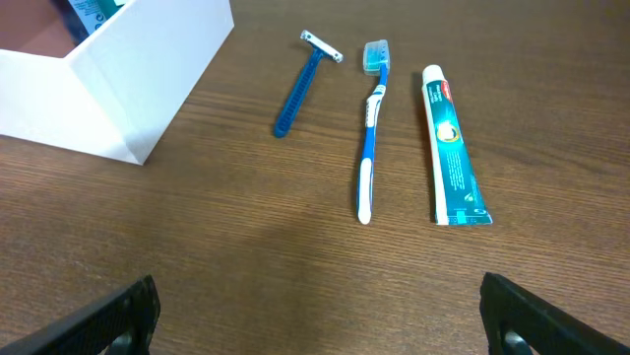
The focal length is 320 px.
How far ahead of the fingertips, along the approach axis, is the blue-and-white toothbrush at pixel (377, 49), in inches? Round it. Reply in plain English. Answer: In the pointing direction, the distance still to close between the jaws and the blue-and-white toothbrush at pixel (377, 49) is 10 in.
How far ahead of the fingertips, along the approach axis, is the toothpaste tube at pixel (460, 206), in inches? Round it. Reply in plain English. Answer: In the pointing direction, the distance still to close between the jaws and the toothpaste tube at pixel (460, 206) is 4 in.
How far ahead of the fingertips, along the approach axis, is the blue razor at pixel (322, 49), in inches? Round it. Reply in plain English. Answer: In the pointing direction, the distance still to close between the jaws and the blue razor at pixel (322, 49) is 10 in.
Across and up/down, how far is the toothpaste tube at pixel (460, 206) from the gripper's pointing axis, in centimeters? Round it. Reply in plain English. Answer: The sideways and vertical offset from the gripper's axis to the toothpaste tube at pixel (460, 206) is 10 cm to the right and 3 cm down.
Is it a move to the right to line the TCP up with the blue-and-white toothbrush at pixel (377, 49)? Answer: Yes
